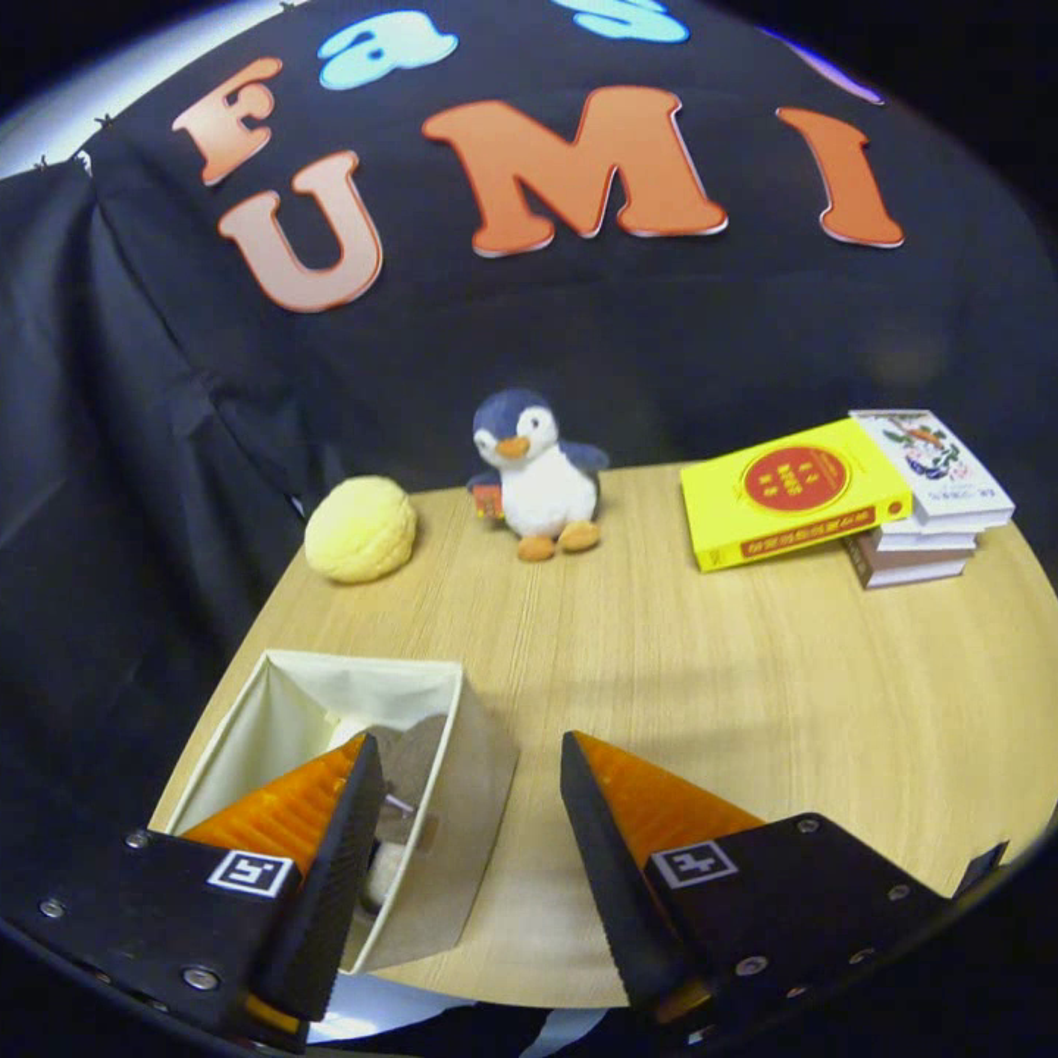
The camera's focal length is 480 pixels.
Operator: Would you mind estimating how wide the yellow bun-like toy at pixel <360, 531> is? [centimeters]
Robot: I'd say 14.7 cm.
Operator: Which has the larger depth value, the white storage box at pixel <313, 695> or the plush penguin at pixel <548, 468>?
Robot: The plush penguin, it's more distant.
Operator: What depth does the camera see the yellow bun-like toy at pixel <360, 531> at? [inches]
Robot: Estimated at 24.1 in.
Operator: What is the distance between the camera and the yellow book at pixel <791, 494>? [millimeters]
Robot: I'd estimate 445 mm.
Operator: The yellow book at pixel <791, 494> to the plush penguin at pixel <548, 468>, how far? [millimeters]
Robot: Looks like 289 mm.
